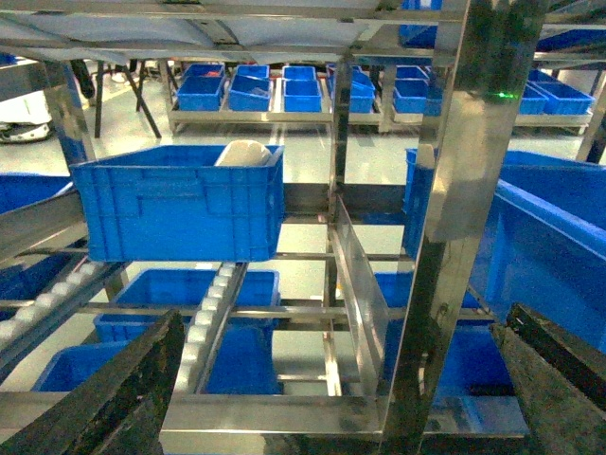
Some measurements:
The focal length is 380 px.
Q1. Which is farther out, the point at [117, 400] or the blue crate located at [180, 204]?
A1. The farther one is the blue crate located at [180, 204].

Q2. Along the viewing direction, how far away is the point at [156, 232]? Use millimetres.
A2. The camera is 626 millimetres from the point at [156, 232].

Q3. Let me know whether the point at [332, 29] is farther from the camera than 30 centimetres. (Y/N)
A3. Y

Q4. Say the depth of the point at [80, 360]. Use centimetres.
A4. Close to 78.2 centimetres.

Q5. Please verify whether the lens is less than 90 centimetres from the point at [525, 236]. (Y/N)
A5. Y

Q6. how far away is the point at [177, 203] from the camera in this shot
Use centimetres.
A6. Roughly 61.0 centimetres from the viewpoint.

